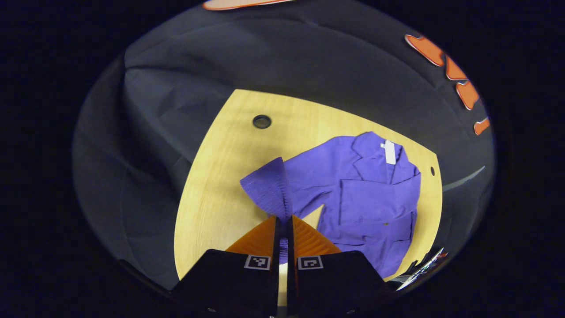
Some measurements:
Q: How far does the garment at column 373, row 203 sit from the white tag at column 389, row 151? Answer in centimeters. Digits only.
A: 23.4
Q: Tell me the distance between the camera and the wooden table at column 212, row 176. Answer in centimeters. Digits only.
A: 31.4
Q: Which is at less depth: the white tag at column 389, row 151 or the garment at column 373, row 203?
A: garment
